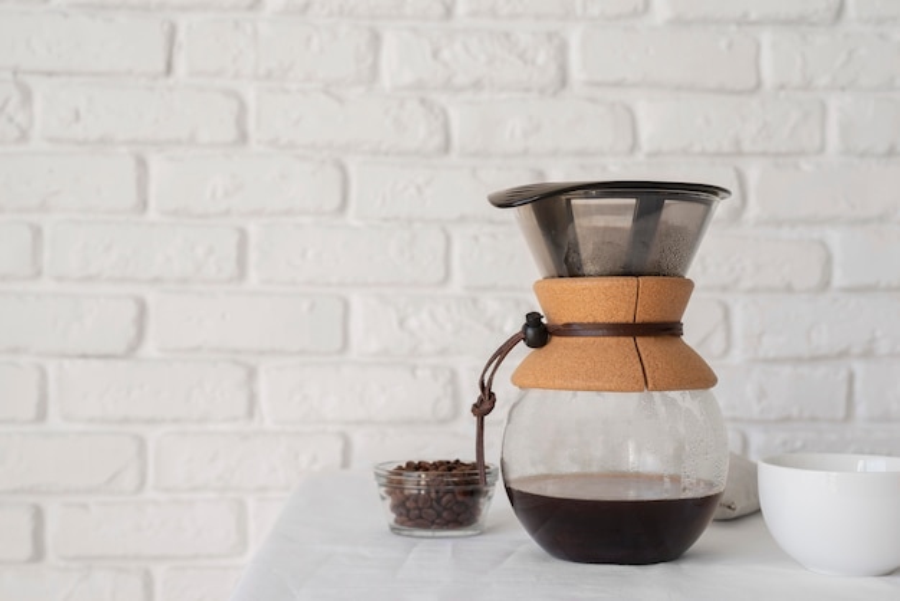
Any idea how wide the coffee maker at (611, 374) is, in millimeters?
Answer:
135 millimeters
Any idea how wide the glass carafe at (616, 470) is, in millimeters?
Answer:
128 millimeters
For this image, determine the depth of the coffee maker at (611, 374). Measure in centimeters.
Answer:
87.2 centimeters
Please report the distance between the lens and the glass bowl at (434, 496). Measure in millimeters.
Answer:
960 millimeters
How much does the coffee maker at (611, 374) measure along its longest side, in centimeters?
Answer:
22.3 centimeters
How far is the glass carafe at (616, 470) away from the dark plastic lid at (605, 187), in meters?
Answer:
0.163 meters
